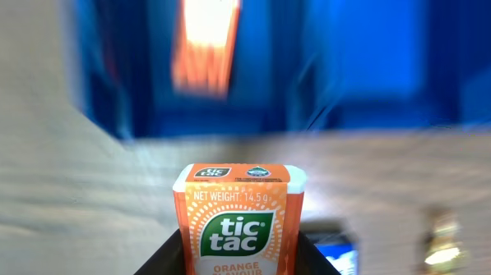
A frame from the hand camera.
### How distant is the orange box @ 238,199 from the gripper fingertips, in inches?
1.3

